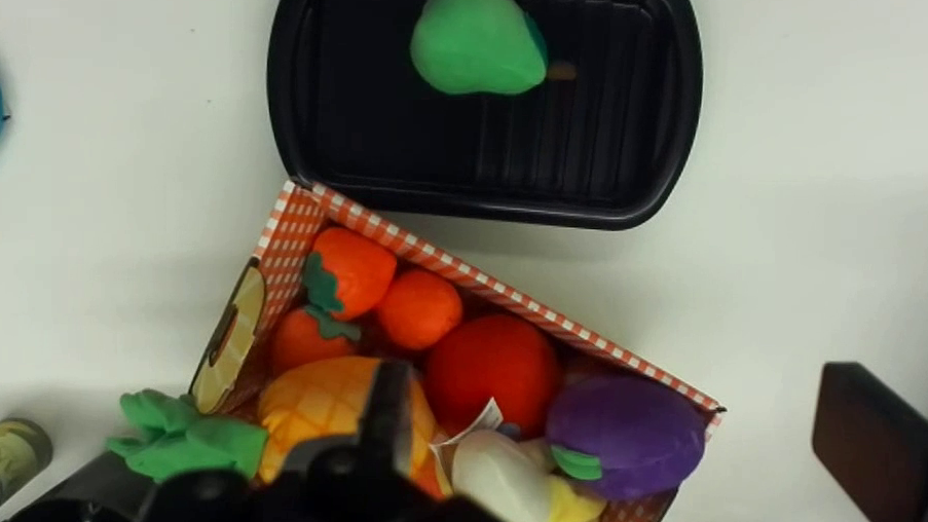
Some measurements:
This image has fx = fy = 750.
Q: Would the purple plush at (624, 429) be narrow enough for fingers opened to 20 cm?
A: Yep.
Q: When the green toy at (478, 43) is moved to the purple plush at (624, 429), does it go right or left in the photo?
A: Right.
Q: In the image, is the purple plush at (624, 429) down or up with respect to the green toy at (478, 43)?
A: Down.
